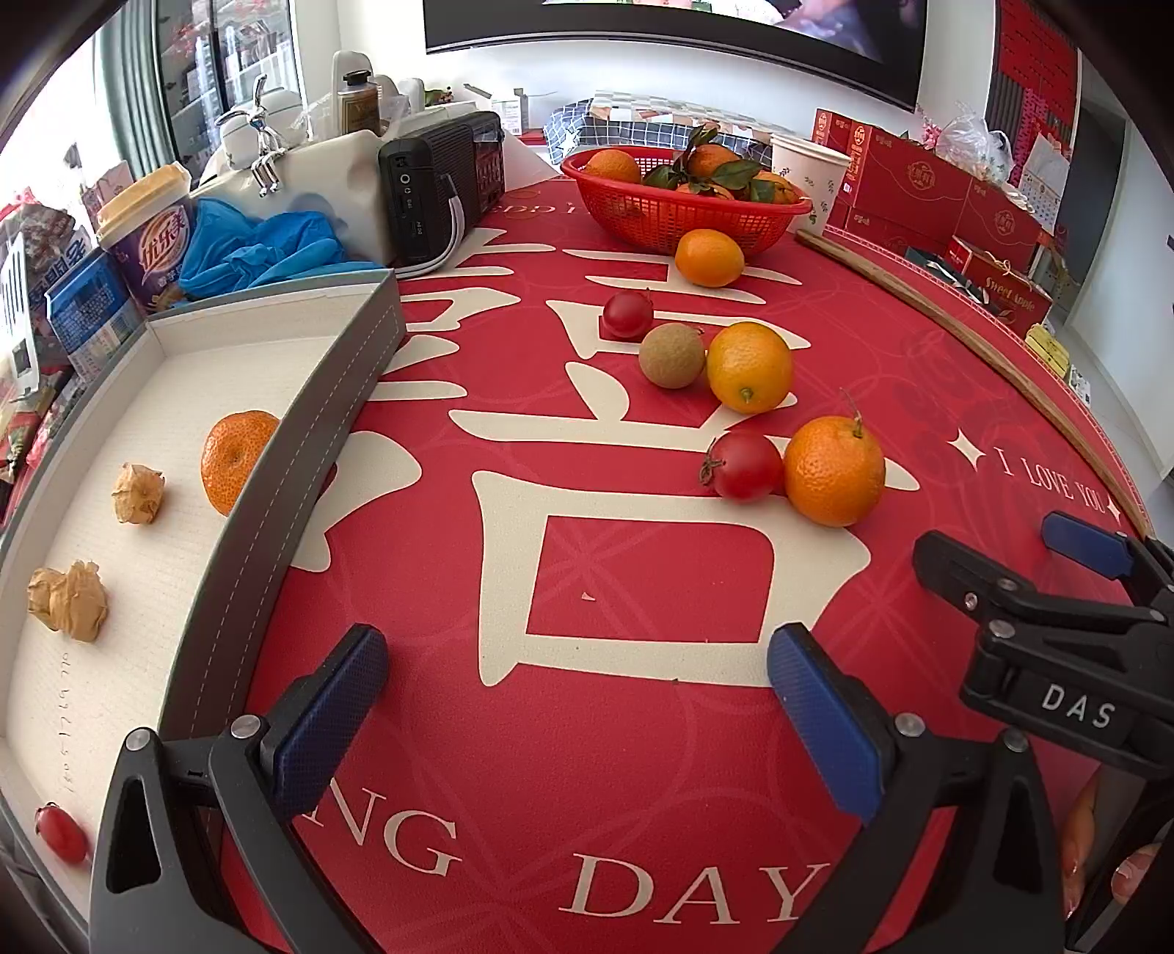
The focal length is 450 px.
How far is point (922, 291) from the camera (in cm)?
26.2
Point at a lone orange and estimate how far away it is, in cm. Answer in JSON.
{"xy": [709, 257], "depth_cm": 20.1}
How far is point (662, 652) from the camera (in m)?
0.11
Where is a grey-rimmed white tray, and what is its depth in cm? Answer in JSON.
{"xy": [309, 441], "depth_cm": 12.8}
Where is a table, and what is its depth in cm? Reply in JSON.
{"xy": [588, 771], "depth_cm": 9.3}
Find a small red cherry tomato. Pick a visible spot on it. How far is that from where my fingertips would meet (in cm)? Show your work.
Where the fingertips would meet: at (574, 618), depth ~ 13.1 cm
Small red cherry tomato: at (745, 467), depth ~ 12.5 cm
Ahead = object depth - fingertip depth = 12.5 - 13.1 = -0.6 cm
Right of the fingertips ~ 5.0 cm
Down from the fingertips ~ -4.5 cm
Distance = sqrt(ahead**2 + right**2 + down**2) = sqrt((-0.6)**2 + 5.0**2 + (-4.5)**2) = 6.8 cm
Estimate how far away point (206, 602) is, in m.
0.08
